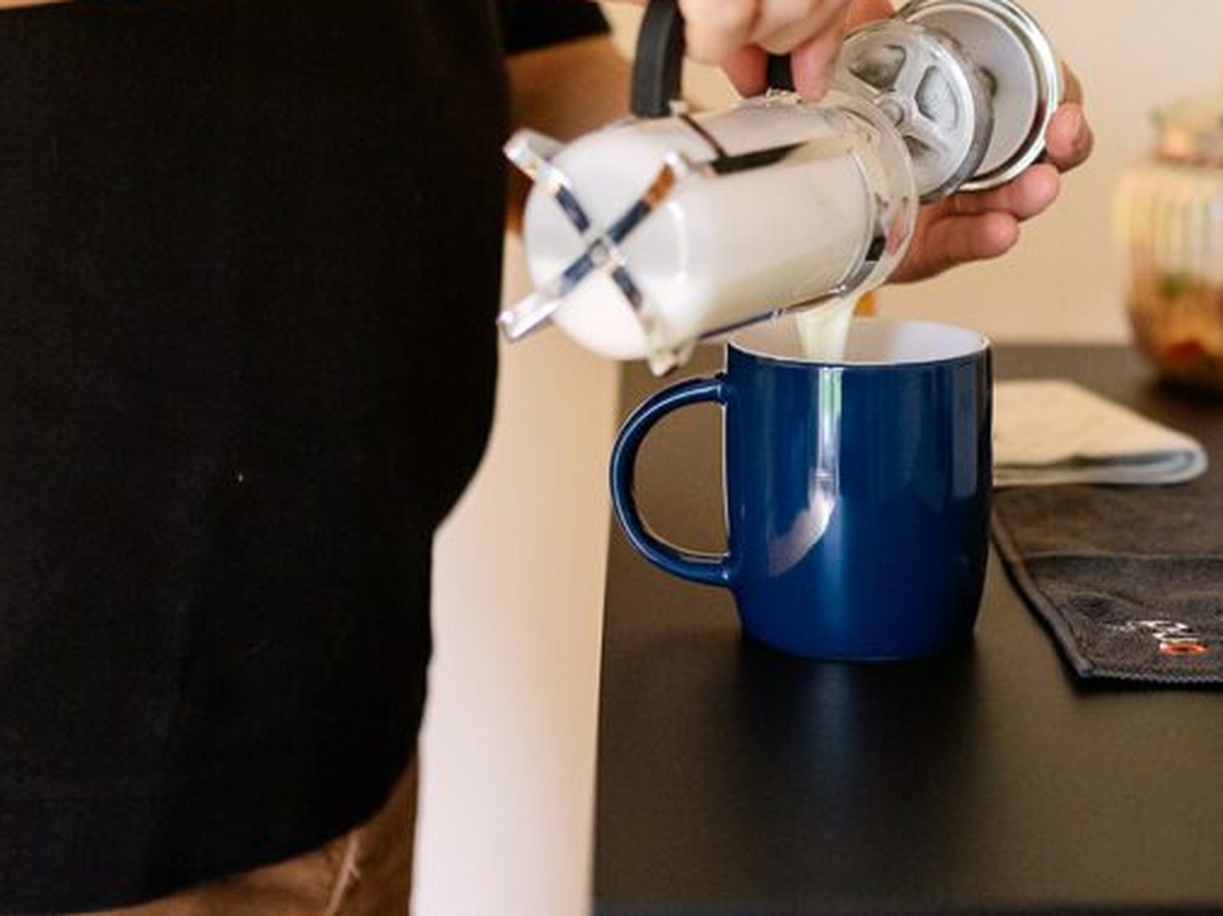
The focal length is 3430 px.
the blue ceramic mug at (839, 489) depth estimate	112.1 centimetres
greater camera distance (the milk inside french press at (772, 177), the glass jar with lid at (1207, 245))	the glass jar with lid
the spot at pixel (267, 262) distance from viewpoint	119.1 centimetres
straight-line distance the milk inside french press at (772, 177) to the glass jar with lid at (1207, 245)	62.7 centimetres
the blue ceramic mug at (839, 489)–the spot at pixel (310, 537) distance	21.4 centimetres
